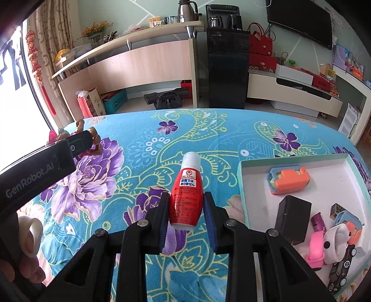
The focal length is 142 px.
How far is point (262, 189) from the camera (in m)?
0.176
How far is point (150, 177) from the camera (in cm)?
21.2
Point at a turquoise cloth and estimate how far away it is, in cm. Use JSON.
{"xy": [197, 139], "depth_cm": 25.3}
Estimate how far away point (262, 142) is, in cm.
23.3
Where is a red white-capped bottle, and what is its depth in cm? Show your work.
Pixel: (185, 197)
Edge pixels: (171, 189), (203, 192)
Apparent size = √((203 - 171)² + (192 - 189)²) = 32 px
Actual size ≈ 2.6 cm
Depth = focal length · actual size / apparent size = 142 · 2.6 / 32 = 11.5 cm
